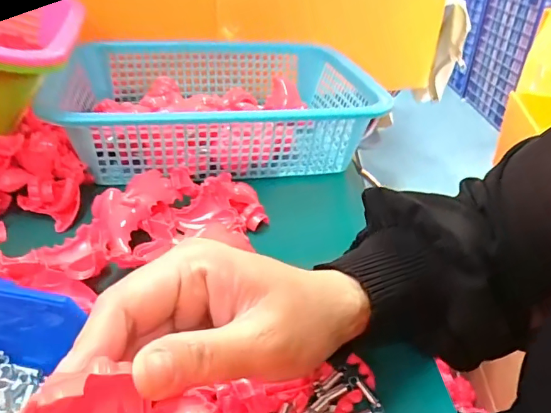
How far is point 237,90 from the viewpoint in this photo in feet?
1.960

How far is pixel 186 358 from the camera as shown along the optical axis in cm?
16.3

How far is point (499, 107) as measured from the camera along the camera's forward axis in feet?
7.728

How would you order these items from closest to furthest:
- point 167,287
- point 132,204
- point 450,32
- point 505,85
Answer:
1. point 167,287
2. point 132,204
3. point 450,32
4. point 505,85

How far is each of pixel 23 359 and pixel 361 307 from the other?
0.206 m

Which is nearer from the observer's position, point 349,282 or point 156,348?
point 156,348

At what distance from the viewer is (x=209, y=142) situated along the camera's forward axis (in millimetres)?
447

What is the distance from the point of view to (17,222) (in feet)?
1.398

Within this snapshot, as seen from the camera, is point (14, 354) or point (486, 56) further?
point (486, 56)

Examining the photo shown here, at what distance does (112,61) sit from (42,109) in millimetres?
246

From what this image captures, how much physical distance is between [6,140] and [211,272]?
316 millimetres

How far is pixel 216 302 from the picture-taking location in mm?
192

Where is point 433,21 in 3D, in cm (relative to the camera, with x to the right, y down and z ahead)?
(24.4, -28.5, 71.0)

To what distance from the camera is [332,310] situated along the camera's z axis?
0.216 metres

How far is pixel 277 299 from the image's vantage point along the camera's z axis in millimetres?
193

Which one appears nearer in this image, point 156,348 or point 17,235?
point 156,348

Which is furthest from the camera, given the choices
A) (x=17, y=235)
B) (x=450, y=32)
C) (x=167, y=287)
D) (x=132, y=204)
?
(x=450, y=32)

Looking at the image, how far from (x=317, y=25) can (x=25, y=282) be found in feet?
1.244

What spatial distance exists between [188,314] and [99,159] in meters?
0.299

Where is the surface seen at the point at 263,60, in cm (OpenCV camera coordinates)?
(-1.6, -20.1, 63.6)

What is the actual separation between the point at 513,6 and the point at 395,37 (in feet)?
5.944

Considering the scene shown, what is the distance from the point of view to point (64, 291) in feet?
1.106

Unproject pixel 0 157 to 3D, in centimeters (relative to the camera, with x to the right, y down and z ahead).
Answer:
(-24.8, -4.4, 41.6)
